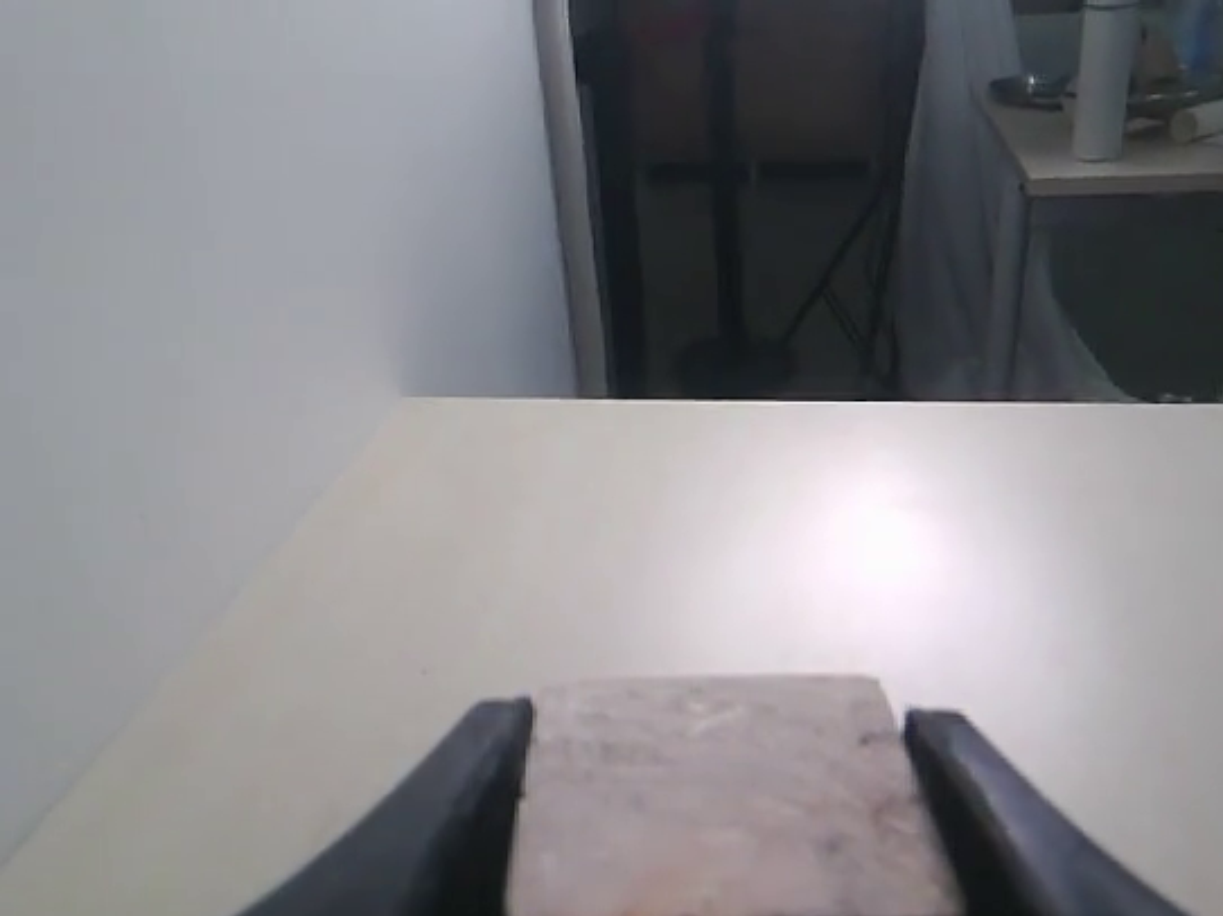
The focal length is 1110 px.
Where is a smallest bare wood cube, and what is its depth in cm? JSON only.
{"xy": [734, 912], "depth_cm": 8.1}
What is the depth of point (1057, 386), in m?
2.340
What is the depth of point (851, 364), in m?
2.561
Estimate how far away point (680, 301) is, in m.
2.776
